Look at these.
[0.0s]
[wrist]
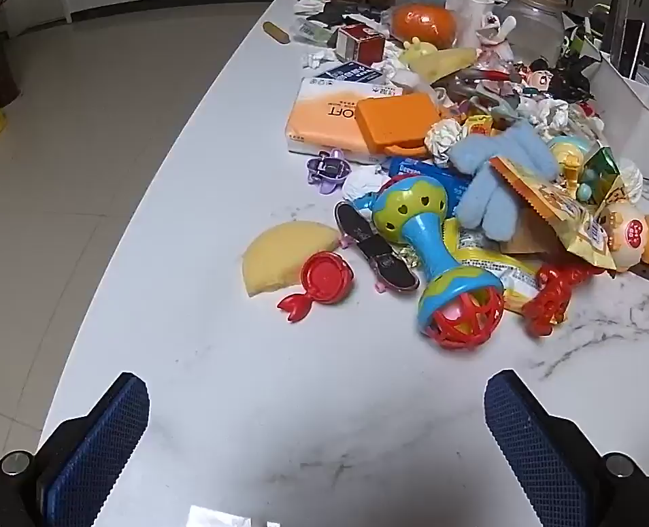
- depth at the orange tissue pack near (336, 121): 405 mm.
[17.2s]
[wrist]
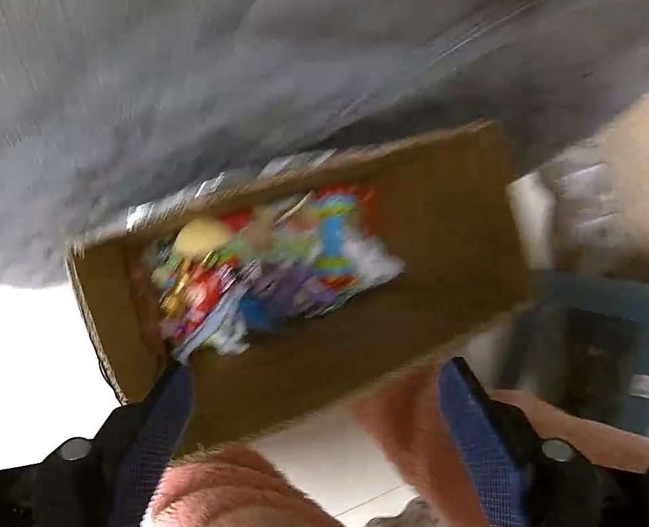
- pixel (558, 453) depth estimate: 71 mm.
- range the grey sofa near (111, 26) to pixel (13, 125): 56 mm.
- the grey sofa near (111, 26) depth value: 91 mm.
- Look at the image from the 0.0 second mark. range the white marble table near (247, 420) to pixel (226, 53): 2407 mm.
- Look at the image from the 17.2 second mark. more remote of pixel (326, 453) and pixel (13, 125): Pixel (326, 453).
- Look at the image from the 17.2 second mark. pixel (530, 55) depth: 197 mm.
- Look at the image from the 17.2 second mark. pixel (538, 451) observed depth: 74 mm.
